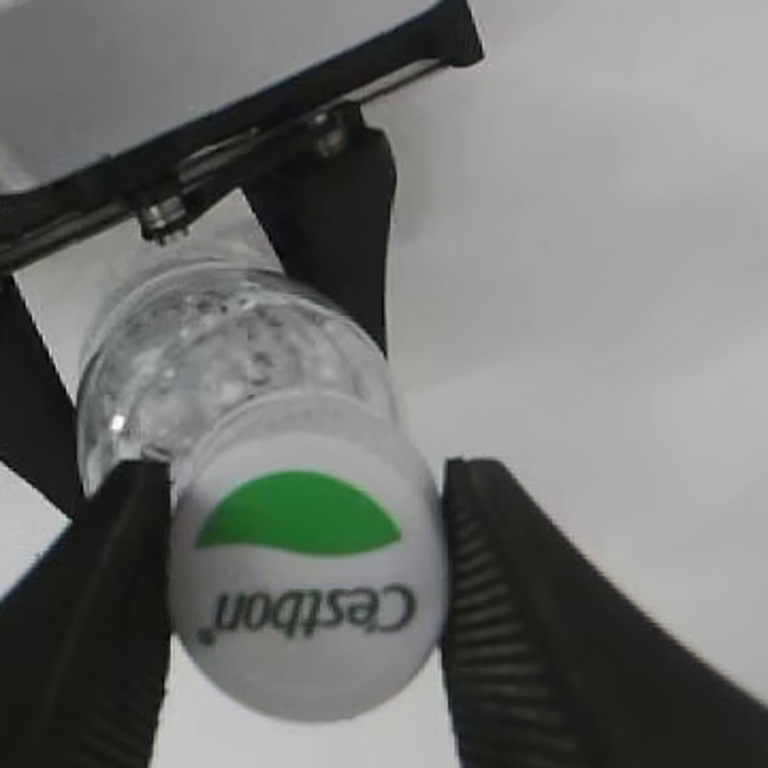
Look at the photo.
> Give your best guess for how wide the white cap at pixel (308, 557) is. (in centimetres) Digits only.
2.7
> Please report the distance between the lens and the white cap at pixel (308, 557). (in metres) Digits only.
0.103
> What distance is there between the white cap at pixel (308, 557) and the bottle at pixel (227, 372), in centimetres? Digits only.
6.1
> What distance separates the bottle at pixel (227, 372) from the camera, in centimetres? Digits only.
16.1
